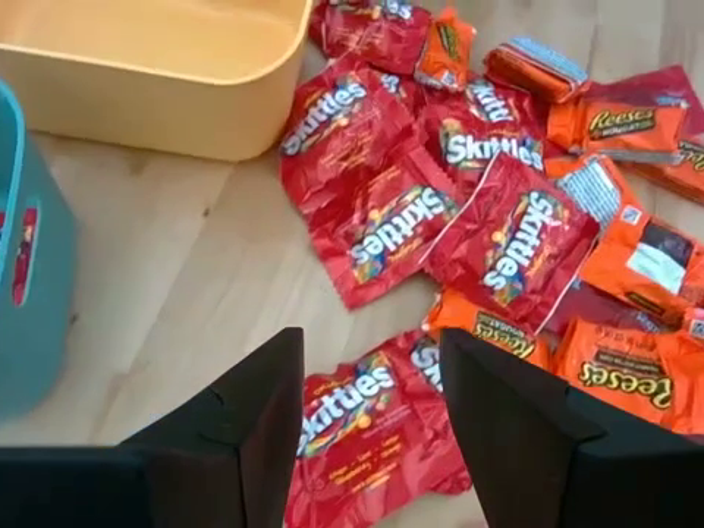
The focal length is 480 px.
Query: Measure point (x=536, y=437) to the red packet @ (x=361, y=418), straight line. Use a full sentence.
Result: Measured point to point, point (x=536, y=437) and the red packet @ (x=361, y=418) are 0.147 m apart.
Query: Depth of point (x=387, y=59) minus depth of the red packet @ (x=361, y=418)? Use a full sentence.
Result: Compared with the red packet @ (x=361, y=418), point (x=387, y=59) is farther from the lens by 0.090 m.
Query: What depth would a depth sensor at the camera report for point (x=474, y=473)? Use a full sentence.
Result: The range from the camera to point (x=474, y=473) is 0.088 m.
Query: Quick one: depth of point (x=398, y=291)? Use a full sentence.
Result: The depth at point (x=398, y=291) is 0.251 m.
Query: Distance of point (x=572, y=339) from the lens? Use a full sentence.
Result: Measured from the camera, point (x=572, y=339) is 0.230 m away.
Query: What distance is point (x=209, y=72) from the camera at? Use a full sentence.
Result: The distance between the lens and point (x=209, y=72) is 0.293 m.
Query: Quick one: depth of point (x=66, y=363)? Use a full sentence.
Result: Relative to the camera, point (x=66, y=363) sits at a depth of 0.221 m.
